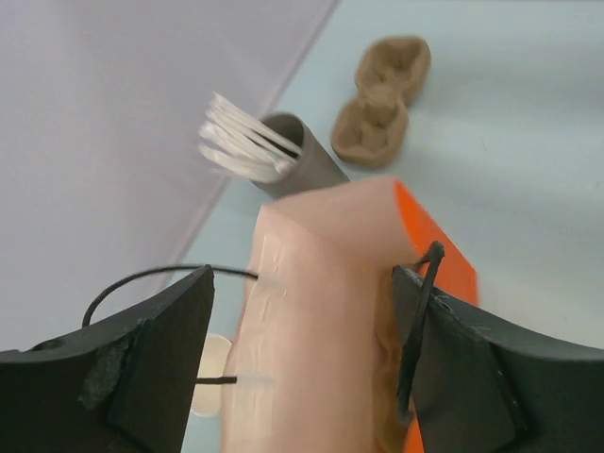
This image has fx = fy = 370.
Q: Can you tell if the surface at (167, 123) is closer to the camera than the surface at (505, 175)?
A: No
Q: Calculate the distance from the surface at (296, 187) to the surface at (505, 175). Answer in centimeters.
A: 27.5 cm
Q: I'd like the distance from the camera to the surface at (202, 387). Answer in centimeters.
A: 45.1 cm
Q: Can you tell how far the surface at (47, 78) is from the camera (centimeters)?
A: 47.1 cm
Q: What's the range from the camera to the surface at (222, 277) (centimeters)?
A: 63.9 cm
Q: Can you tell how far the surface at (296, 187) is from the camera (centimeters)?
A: 47.9 cm
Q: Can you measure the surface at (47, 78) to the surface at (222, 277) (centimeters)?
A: 37.6 cm
